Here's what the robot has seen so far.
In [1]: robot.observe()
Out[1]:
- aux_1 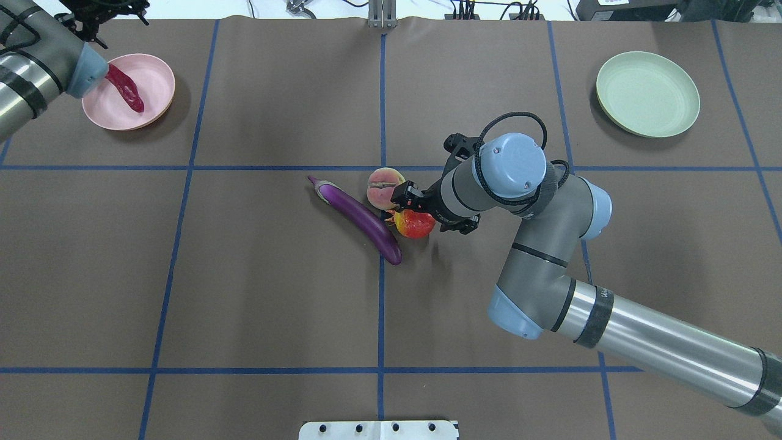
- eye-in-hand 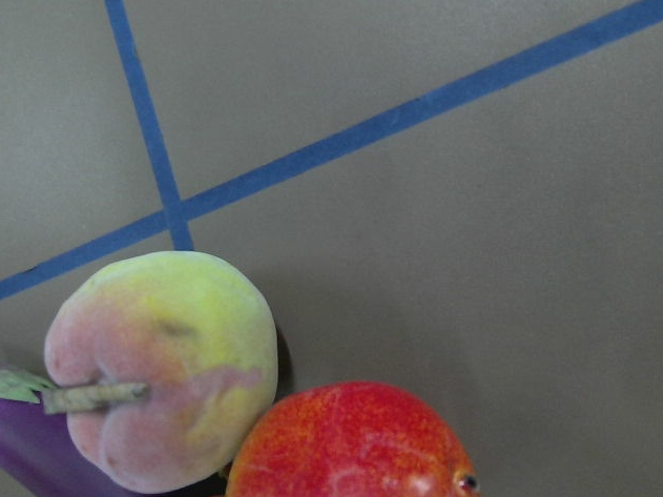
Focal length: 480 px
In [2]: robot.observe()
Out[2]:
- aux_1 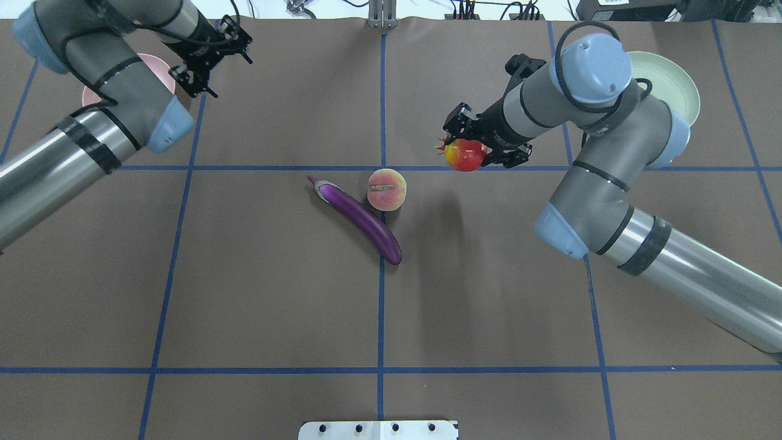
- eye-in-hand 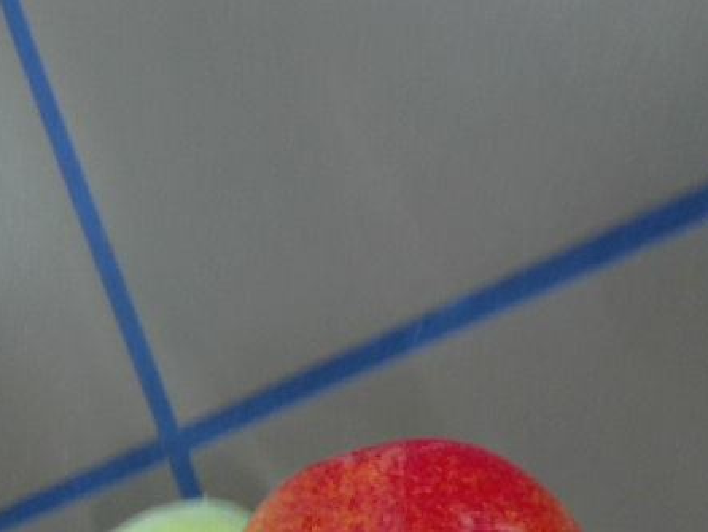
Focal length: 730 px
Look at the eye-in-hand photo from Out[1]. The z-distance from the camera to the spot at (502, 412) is 17.8 cm.
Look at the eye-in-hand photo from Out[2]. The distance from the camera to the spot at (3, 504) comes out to 32.1 cm.
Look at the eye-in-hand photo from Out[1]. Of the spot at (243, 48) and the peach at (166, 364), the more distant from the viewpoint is the spot at (243, 48).
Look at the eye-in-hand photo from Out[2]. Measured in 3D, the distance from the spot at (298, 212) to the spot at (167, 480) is 11.9 cm.
